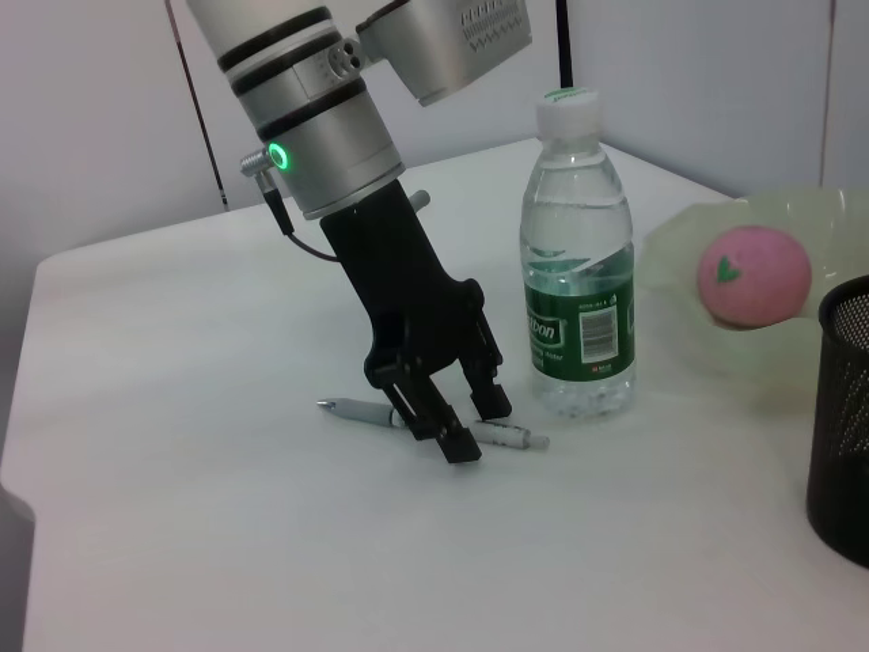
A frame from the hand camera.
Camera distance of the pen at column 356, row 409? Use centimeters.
51.1cm
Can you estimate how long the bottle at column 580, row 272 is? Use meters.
0.178m
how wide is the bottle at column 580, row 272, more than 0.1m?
Nope
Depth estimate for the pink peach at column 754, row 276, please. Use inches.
19.8in
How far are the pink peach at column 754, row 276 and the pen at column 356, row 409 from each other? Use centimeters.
25.7cm
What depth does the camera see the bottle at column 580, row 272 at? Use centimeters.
42.1cm
